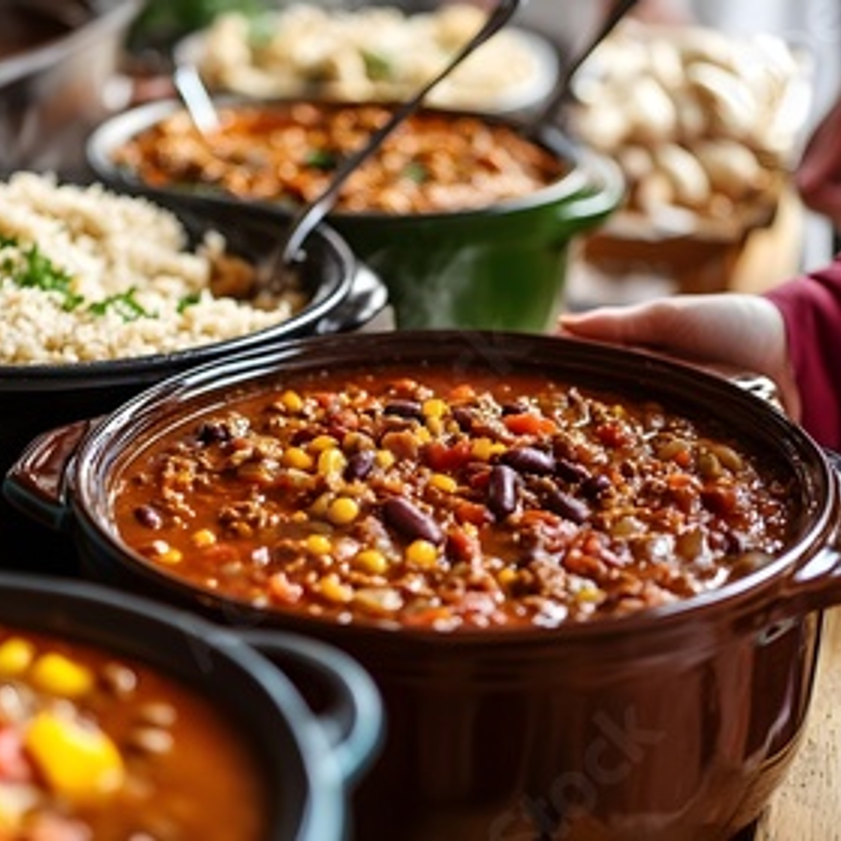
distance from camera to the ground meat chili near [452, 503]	3.7 ft.
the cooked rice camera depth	4.3 ft.
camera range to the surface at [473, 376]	4.1 ft.
